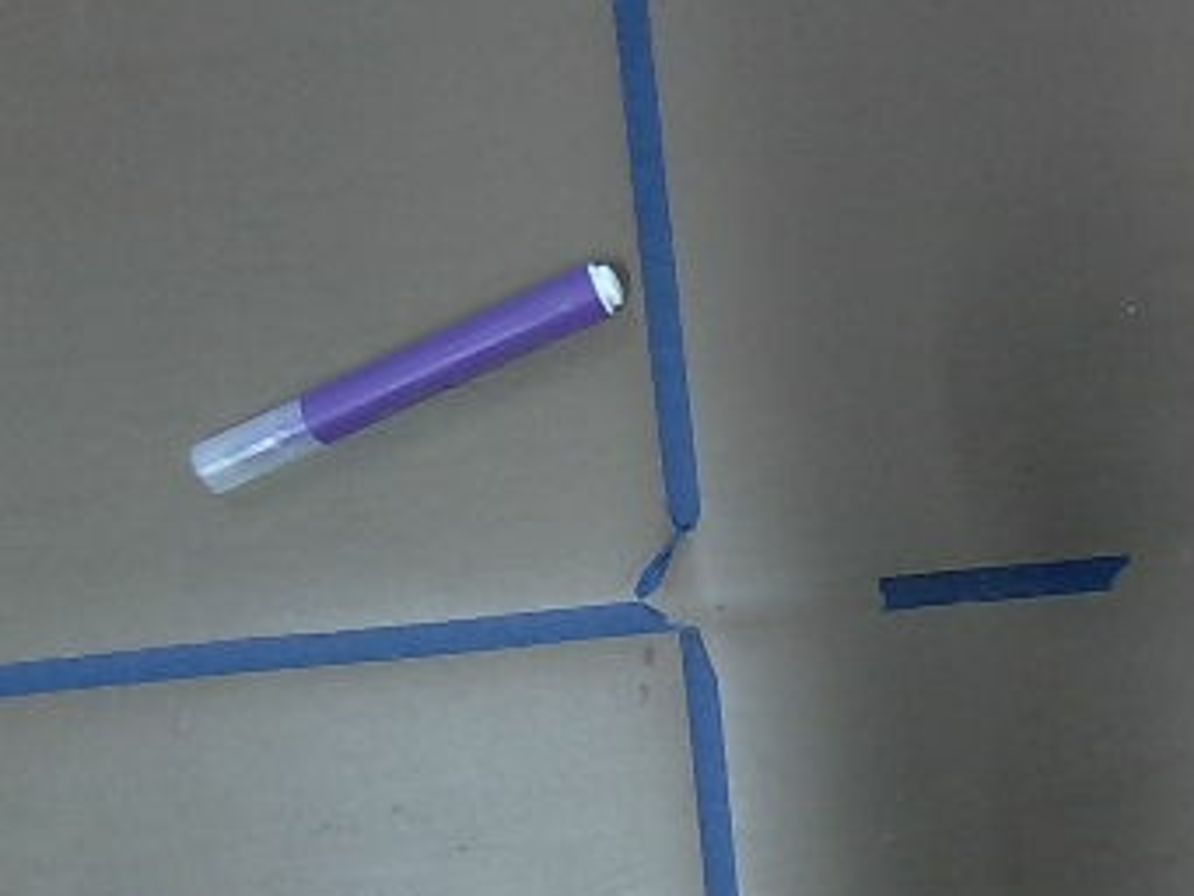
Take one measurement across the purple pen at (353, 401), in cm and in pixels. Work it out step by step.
Physical size ≈ 13.6 cm
Endpoints: (199, 472), (619, 280)
Size in pixels = sqrt((619 - 199)^2 + (472 - 280)^2) = 462 px
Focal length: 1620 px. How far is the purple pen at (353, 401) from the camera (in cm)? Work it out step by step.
Depth = focal length * physical size / size in pixels = 1620 * 13.6 / 462 = 47.7 cm
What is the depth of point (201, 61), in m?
0.461
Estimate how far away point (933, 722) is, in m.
0.487
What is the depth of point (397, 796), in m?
0.491
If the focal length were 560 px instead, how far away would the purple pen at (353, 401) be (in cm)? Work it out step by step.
Depth = focal length * physical size / size in pixels = 560 * 13.6 / 462 = 16.5 cm
